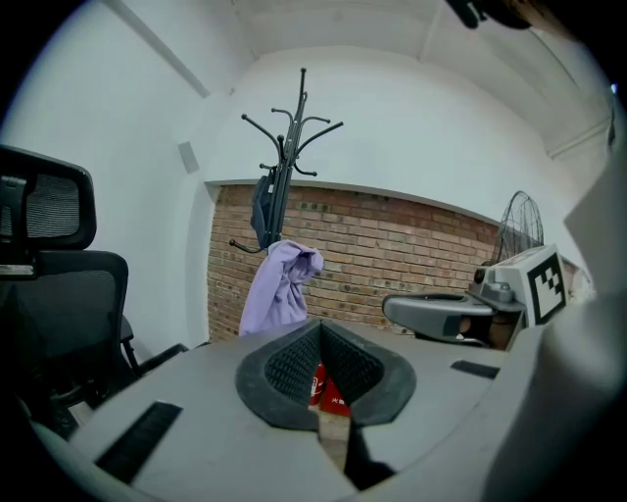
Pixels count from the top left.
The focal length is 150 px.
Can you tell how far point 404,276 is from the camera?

roughly 78.2 cm

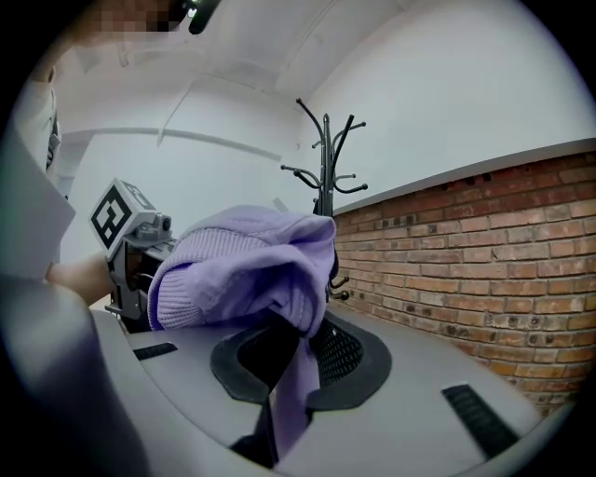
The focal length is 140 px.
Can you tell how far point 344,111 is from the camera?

roughly 76.4 cm

